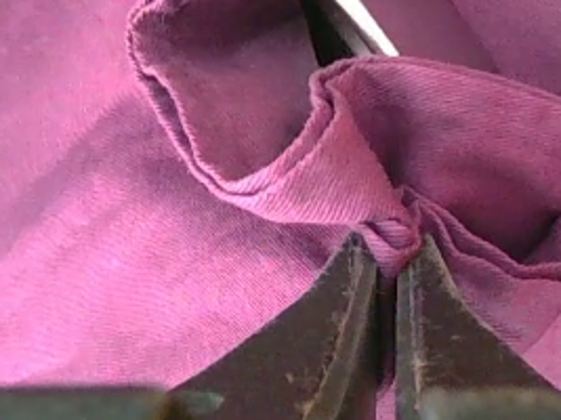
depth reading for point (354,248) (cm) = 13.4
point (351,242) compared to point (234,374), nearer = point (234,374)
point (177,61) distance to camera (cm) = 16.8
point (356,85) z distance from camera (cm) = 15.5
